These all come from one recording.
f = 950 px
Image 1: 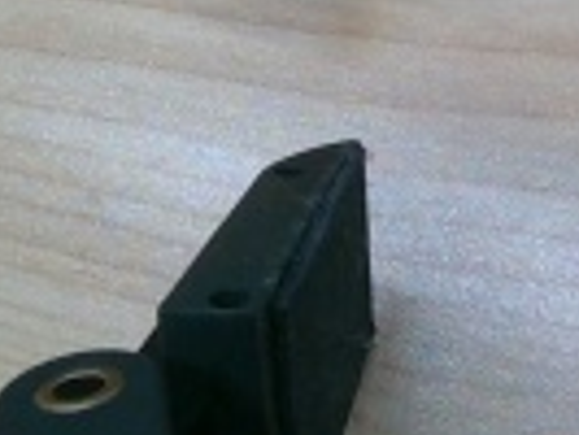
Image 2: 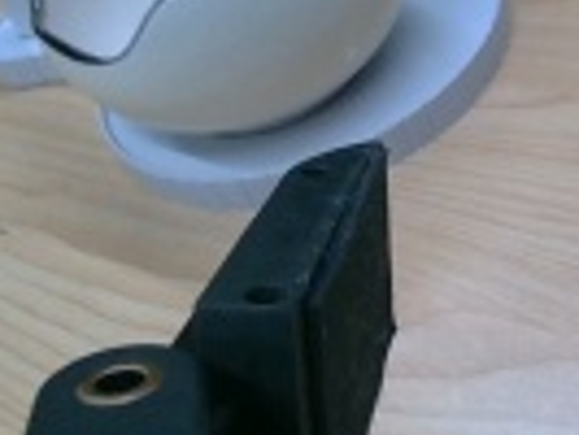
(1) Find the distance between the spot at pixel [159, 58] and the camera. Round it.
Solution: about 30 centimetres
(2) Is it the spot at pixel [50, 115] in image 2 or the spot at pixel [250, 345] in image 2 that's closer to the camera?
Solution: the spot at pixel [250, 345] in image 2
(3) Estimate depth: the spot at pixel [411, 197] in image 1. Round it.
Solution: about 12 centimetres
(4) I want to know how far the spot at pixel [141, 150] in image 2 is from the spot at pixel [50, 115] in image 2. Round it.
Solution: about 9 centimetres
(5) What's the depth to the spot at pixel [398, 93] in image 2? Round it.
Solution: about 33 centimetres
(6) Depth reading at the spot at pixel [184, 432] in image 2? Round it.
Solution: about 7 centimetres
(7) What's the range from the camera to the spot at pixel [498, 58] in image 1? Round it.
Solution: about 12 centimetres
